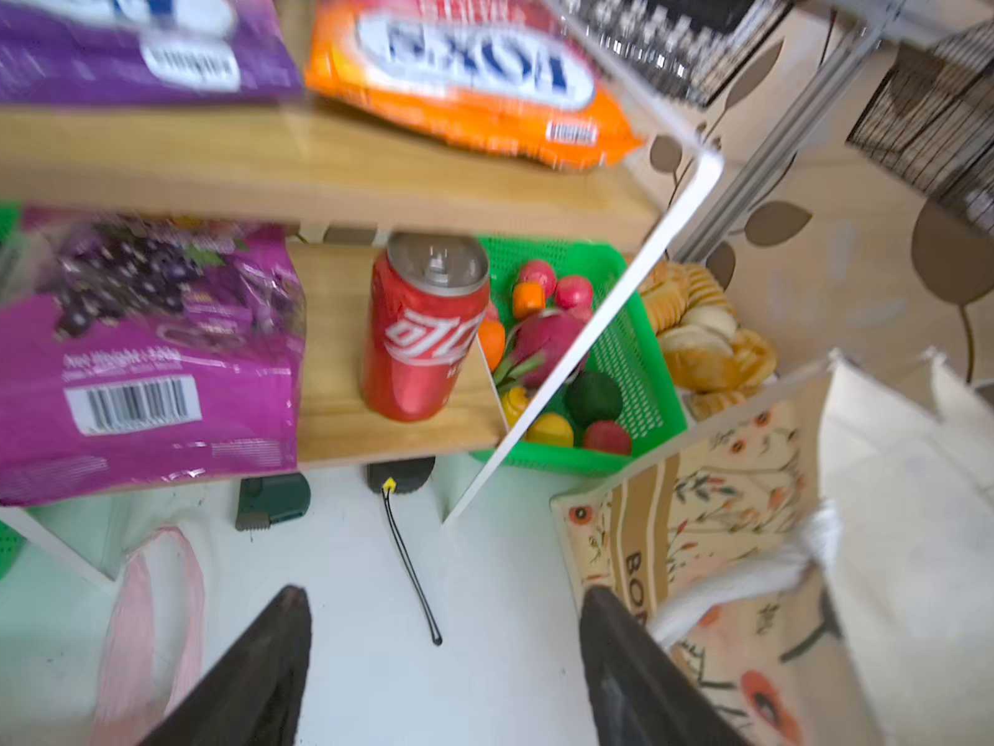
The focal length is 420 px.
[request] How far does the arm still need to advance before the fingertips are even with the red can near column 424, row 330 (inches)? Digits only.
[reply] 5.3
